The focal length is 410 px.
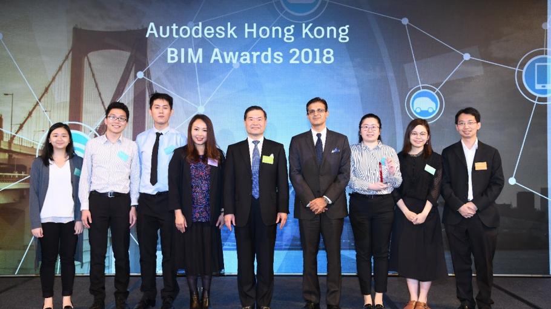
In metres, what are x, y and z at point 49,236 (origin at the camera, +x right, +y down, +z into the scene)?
(-1.71, 0.62, 3.10)

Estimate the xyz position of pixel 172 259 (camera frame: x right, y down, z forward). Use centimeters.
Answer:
(-81, 82, 320)

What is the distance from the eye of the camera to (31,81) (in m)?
4.43

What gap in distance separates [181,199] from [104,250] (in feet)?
2.49

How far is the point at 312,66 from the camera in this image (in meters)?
4.44

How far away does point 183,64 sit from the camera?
4.45m

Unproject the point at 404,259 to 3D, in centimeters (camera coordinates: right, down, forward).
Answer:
(99, 81, 313)

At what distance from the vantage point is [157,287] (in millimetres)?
3875

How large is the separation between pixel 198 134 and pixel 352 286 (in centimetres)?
214

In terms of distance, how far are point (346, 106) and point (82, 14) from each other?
3045 millimetres

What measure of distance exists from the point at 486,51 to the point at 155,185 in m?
3.73

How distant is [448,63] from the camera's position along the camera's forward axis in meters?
4.46

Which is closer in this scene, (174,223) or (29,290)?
(174,223)

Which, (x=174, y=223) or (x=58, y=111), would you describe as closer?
(x=174, y=223)

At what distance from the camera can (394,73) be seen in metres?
4.45

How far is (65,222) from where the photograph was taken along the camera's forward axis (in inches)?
122

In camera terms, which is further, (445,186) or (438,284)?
(438,284)

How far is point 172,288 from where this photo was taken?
330 cm

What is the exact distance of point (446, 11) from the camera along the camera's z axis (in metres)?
4.47

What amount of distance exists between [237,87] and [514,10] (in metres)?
3.14

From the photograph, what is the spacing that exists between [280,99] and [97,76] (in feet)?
6.52
